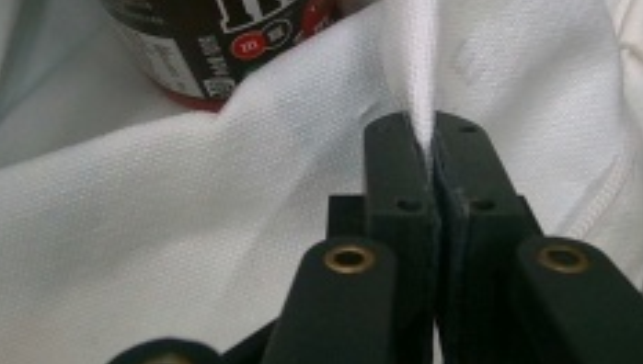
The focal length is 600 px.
### What distance separates the white cloth bag near column 48, row 255 from the camera? Roughly is fine.
104 millimeters

### Depth of pixel column 500, row 271 from the viewer? Roughly is fine.
75 millimeters

### ok so pixel column 53, row 249 and pixel column 625, row 296, which one is further away from the camera in this shot
Pixel column 53, row 249

